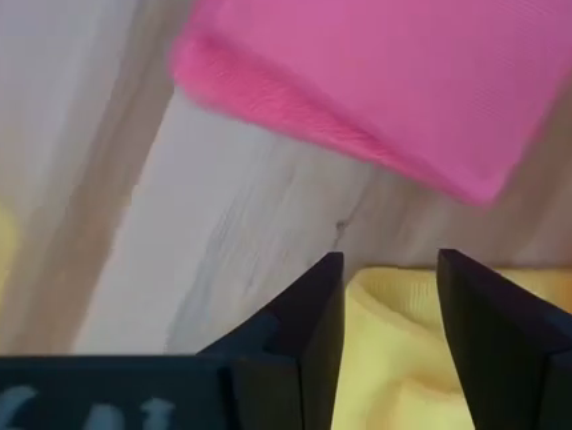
**Can you tell me the distance from the gripper's fingers to the bright pink towel at (393,55)? Reply in plain English.**
About 10.6 centimetres from the bright pink towel at (393,55).

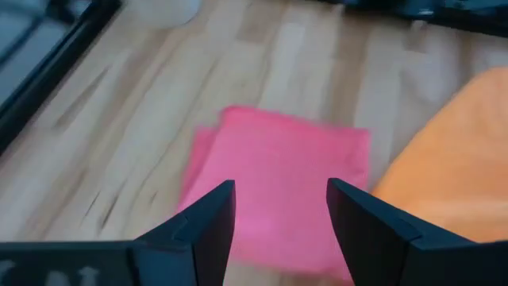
**Can you tell me the distance from the gripper's fingers to the orange towel at (443,183)? Reply in plain English.**
About 20.3 centimetres from the orange towel at (443,183).

